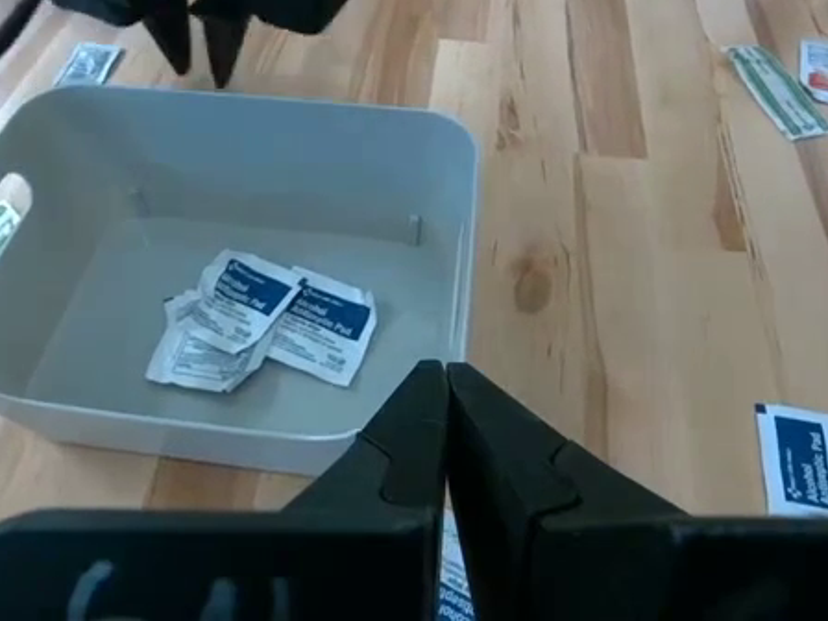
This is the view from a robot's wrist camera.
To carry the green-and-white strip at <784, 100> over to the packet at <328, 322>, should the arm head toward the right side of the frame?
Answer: no
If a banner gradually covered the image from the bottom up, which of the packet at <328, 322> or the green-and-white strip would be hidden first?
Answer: the packet
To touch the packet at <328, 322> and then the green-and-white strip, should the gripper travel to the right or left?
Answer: right
